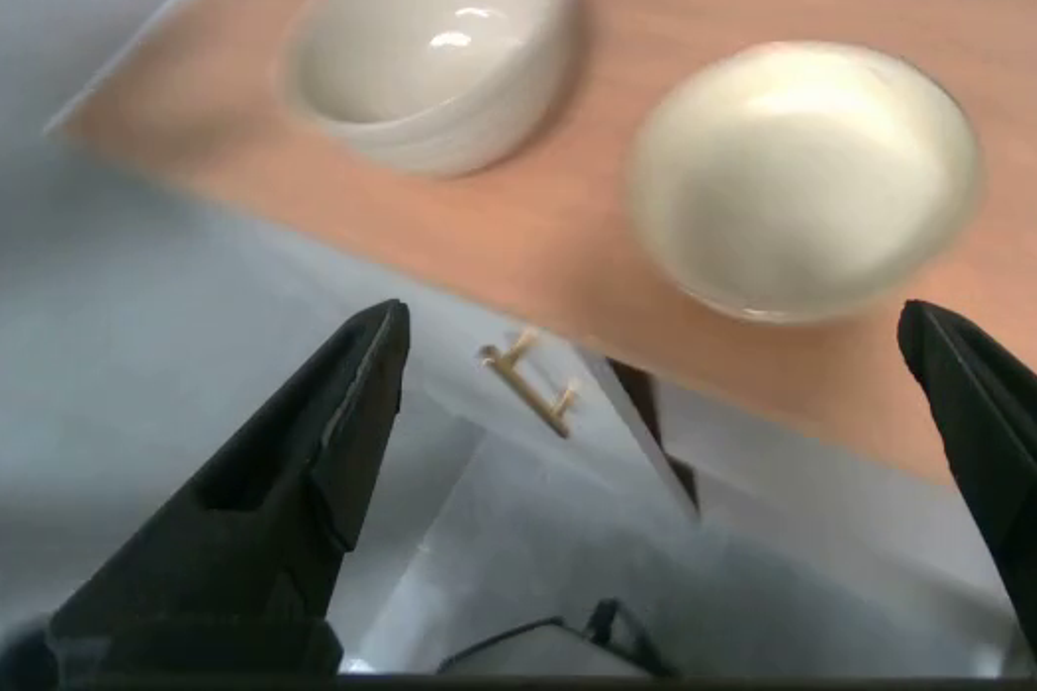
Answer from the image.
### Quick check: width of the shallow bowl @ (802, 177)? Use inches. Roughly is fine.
around 6 inches

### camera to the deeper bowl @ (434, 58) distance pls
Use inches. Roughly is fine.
around 14 inches

